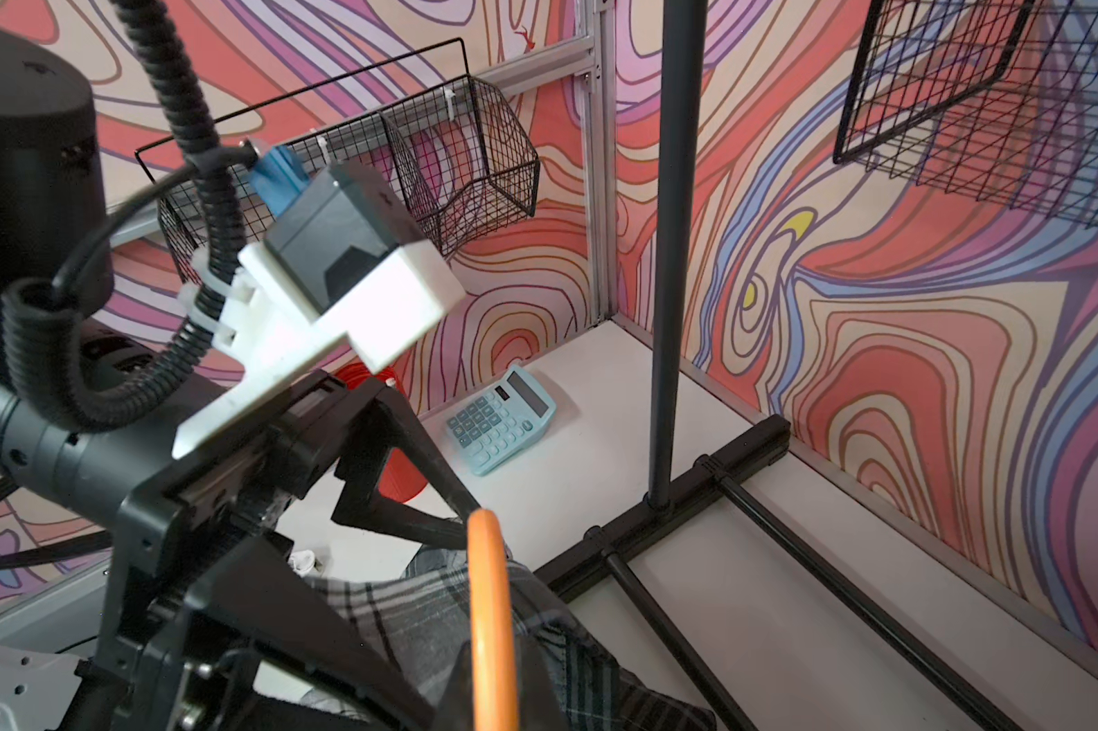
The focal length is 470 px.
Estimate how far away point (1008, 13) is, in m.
0.310
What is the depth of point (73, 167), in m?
0.131
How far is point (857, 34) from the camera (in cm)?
39.0
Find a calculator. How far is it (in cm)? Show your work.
Pixel: (506, 418)
Edge pixels: (462, 455), (542, 388)
Size in pixels = sqrt((542 - 462)^2 + (455 - 388)^2) = 104 px
Real size: about 14.6 cm
Distance = focal length * real size / size in pixels = 470 * 14.6 / 104 = 66.0 cm
